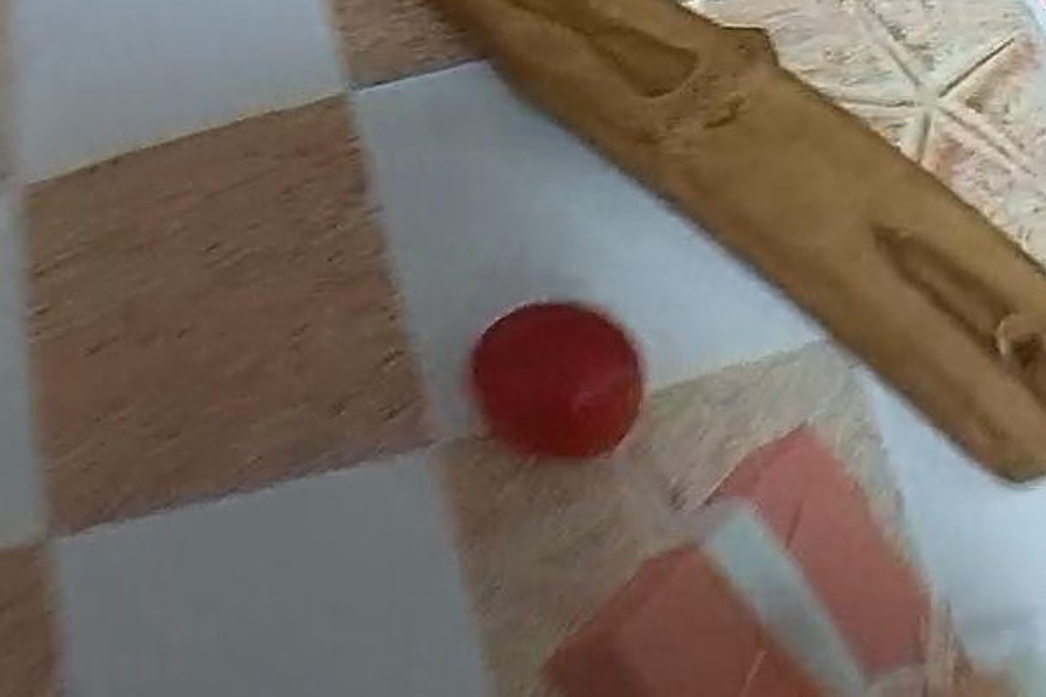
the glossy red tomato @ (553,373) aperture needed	24 mm
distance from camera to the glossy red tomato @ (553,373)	143 mm
